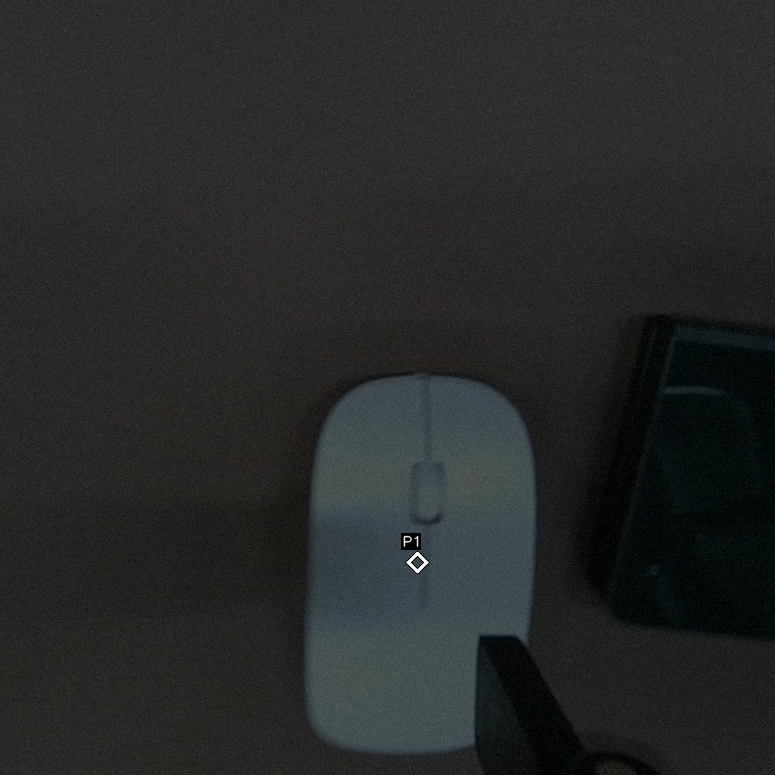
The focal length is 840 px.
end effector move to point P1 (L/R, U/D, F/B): 43 mm to the right / 10 mm up / 43 mm forward
